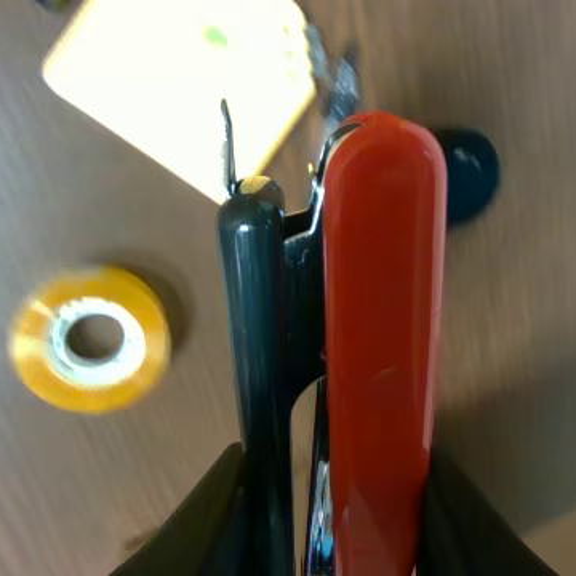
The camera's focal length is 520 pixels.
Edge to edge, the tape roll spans 5.7 centimetres.
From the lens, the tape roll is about 20.1 centimetres away.
